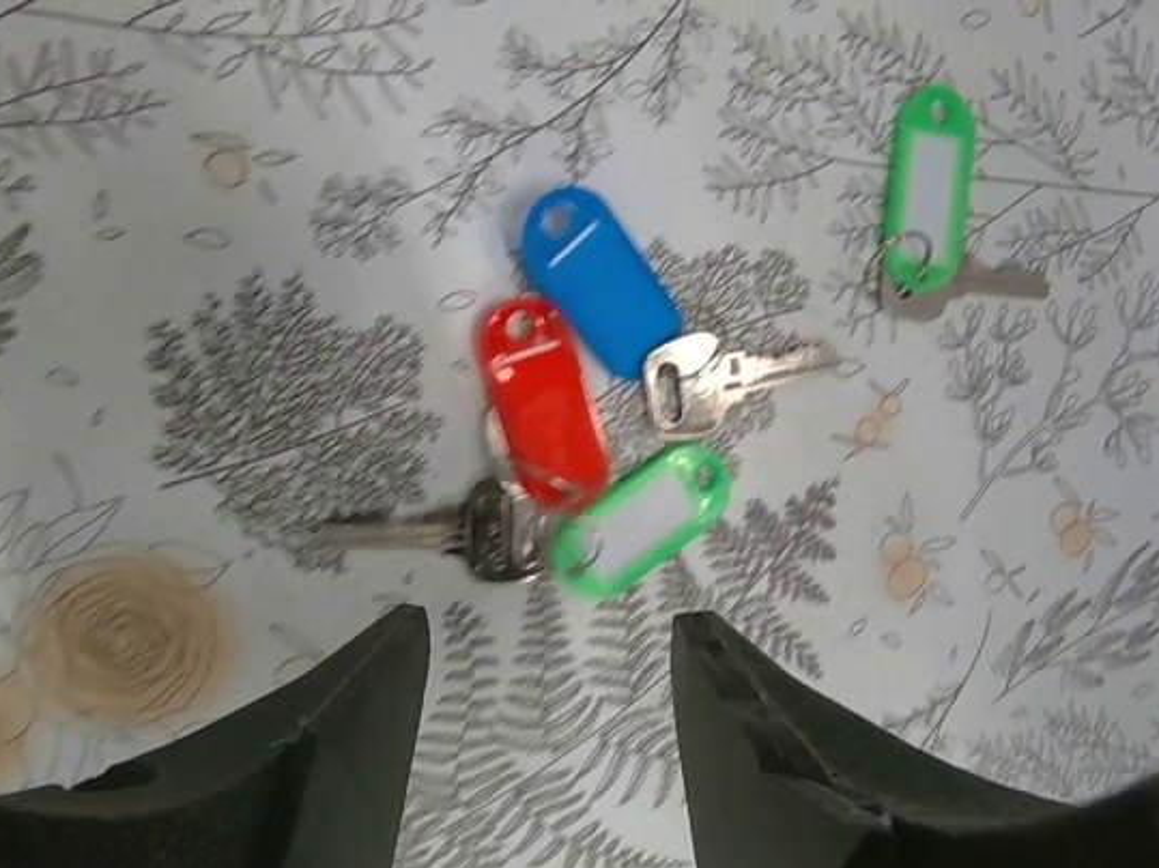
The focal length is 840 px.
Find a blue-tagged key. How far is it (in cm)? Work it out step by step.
Position in the image: (603, 280)
Opposite edges: (539, 205), (654, 346)
Size in pixels = √((654 - 539)² + (346 - 205)²) = 182 px
True size ≈ 4.0 cm
Distance = focal length × true size / size in pixels = 840 × 4.0 / 182 = 18.5 cm
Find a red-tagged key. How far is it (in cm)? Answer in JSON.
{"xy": [542, 398], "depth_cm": 18.5}
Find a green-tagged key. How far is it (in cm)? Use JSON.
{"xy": [639, 518], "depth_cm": 20.0}
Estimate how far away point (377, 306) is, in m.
0.178
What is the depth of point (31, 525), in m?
0.168
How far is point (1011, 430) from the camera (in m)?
0.229
